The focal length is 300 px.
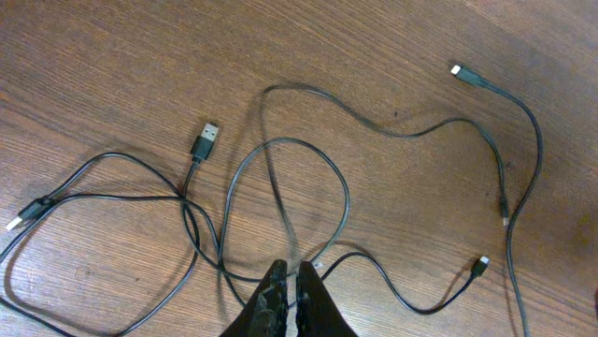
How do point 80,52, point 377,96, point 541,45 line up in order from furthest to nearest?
1. point 541,45
2. point 377,96
3. point 80,52

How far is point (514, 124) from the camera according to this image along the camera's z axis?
335 mm

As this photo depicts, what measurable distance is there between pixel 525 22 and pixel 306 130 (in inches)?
11.10

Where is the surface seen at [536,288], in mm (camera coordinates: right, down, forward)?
(275, 138, 348)

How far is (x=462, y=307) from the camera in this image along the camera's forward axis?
1.070 feet

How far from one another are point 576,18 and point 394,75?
0.805ft

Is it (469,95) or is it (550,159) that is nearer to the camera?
(469,95)

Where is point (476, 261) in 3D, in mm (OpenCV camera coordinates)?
(192, 101, 328)

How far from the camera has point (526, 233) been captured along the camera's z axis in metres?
0.343

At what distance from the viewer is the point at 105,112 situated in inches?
9.67

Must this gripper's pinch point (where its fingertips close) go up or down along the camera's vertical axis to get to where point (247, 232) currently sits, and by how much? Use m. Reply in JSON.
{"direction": "down", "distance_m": 0.023}

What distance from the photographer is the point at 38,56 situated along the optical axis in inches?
9.24

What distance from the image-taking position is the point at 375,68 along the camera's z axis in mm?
297

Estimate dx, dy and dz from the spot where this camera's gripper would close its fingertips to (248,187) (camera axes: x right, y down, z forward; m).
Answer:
(-0.046, -0.017, 0.178)

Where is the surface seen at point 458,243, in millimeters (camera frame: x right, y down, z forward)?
(170, 80, 323)

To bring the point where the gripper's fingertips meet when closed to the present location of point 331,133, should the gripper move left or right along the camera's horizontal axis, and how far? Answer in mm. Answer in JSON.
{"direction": "right", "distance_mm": 30}

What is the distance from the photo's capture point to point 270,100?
0.275 metres

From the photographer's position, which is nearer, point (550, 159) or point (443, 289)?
point (443, 289)

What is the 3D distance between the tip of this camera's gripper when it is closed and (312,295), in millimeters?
26

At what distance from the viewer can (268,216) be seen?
0.910 ft

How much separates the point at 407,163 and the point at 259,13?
0.201 meters

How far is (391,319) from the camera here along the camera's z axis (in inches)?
12.12

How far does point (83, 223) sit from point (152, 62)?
0.144 meters

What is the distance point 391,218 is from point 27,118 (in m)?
0.325

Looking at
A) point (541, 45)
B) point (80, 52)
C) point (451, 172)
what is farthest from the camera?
point (541, 45)

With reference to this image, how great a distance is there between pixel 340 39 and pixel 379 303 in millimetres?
262

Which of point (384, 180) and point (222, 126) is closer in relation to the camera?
point (222, 126)
